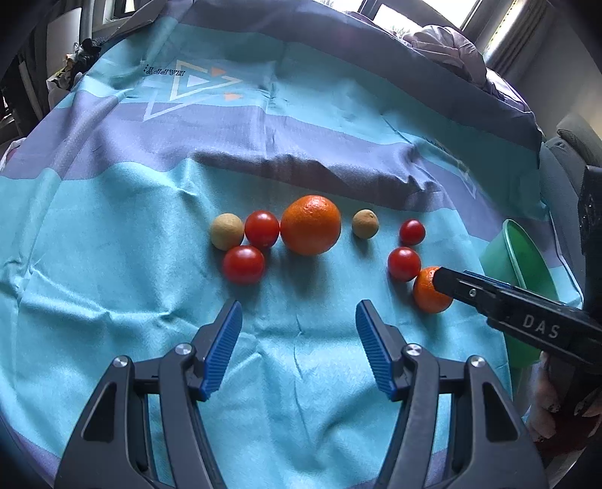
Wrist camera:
The spot at x=315, y=79 has a depth from the camera of 36 cm.
The distance between the camera and the spot at x=396, y=254 comes out to 19 cm.
Of the pair the spot at x=399, y=327 and the spot at x=336, y=108, the one farther out is the spot at x=336, y=108.
Measured from the camera, the closer of the spot at x=283, y=182 and the spot at x=329, y=370 is the spot at x=329, y=370.
